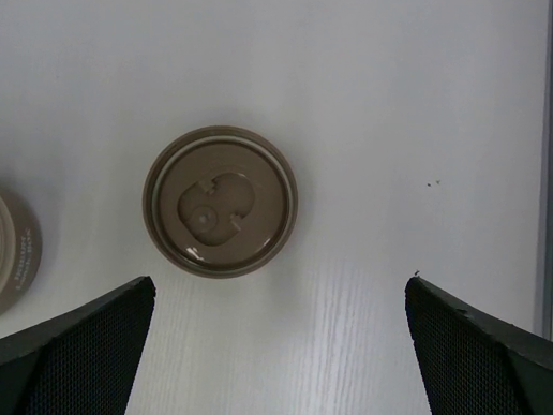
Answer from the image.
the brown round lid at pixel (221, 202) / pixel (319, 287) distance - 102mm
